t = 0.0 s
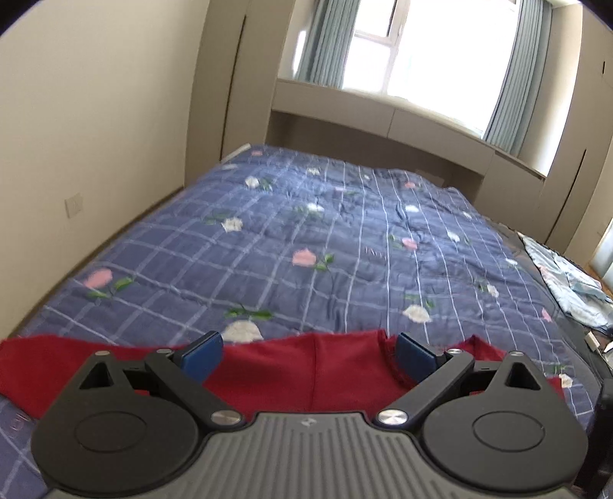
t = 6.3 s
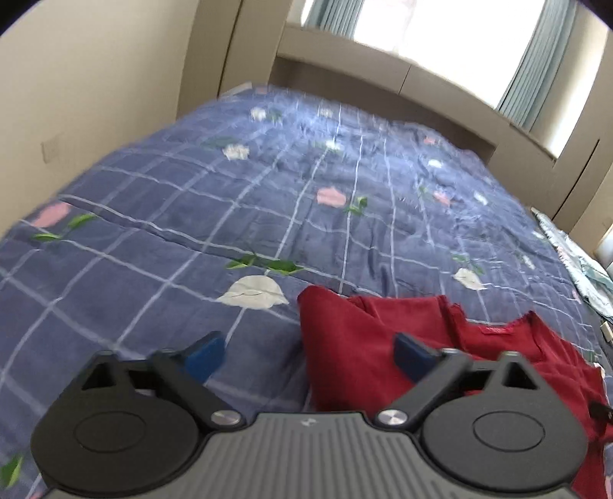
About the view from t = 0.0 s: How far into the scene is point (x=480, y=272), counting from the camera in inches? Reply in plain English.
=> About 24.0 inches from the camera.
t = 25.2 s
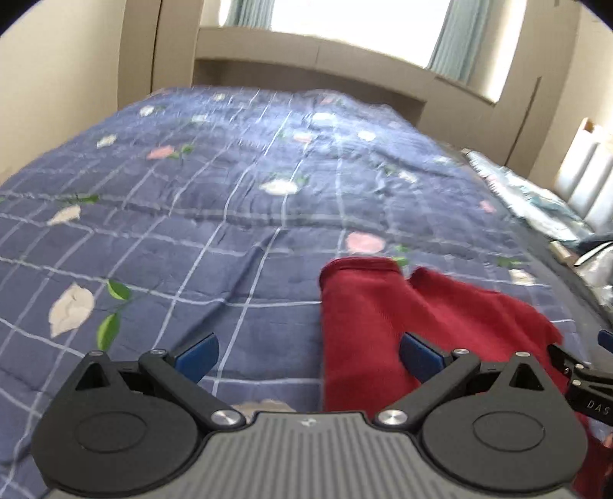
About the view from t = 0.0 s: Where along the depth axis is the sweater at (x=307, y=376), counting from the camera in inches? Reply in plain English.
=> Somewhere near 11.9 inches.
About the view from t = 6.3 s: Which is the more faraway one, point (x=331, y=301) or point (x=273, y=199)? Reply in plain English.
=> It's point (x=273, y=199).
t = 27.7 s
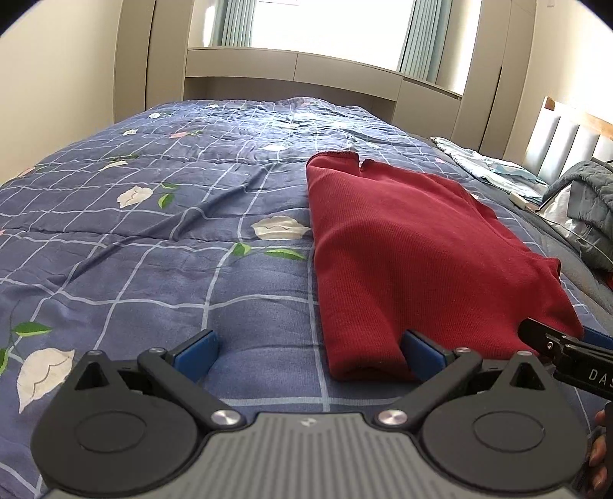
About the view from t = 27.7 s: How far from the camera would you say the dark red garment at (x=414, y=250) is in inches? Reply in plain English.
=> About 6.7 inches.
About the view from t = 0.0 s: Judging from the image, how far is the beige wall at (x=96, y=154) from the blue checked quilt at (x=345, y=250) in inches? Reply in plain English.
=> 46.2 inches or so.
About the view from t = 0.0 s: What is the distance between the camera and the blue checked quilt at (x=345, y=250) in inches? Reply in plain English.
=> Close to 22.3 inches.
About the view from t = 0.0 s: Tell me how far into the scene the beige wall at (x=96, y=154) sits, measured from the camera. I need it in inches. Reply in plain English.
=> Around 36.6 inches.
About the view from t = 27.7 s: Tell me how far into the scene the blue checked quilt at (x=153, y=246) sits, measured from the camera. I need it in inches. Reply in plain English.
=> It's 8.6 inches away.
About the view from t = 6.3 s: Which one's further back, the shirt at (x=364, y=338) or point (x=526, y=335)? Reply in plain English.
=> Point (x=526, y=335) sits farther back.
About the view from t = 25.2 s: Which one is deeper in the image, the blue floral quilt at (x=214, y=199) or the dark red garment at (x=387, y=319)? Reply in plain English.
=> The blue floral quilt is the more distant one.
